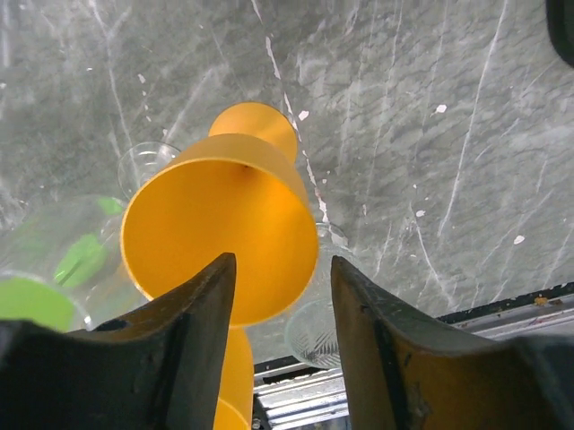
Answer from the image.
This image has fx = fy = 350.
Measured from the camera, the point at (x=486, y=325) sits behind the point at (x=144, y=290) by 243 mm.
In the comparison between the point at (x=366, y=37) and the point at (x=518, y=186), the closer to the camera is the point at (x=366, y=37).
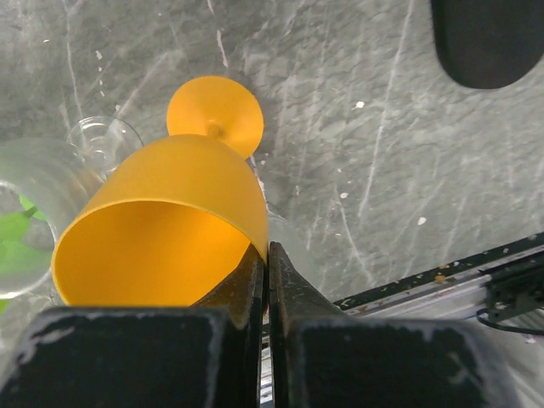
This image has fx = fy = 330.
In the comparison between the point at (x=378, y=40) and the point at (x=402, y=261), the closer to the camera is the point at (x=378, y=40).
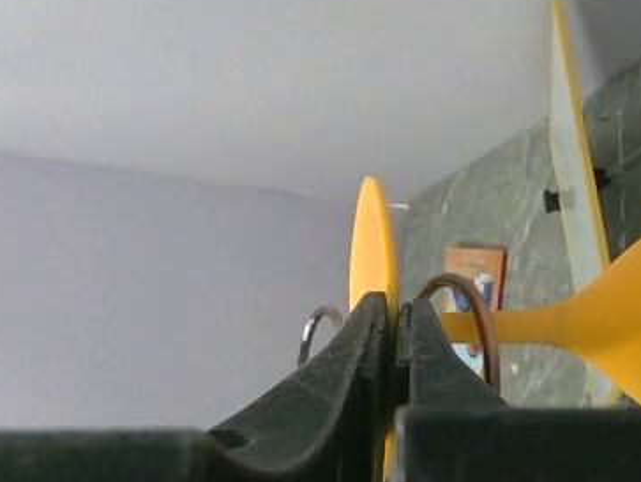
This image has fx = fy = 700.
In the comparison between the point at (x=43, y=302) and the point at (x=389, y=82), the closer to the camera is the point at (x=389, y=82).
